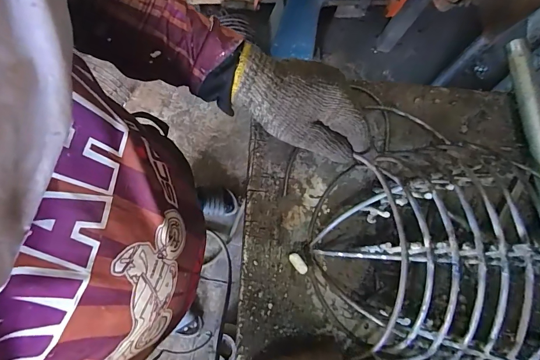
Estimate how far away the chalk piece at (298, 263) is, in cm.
38.6
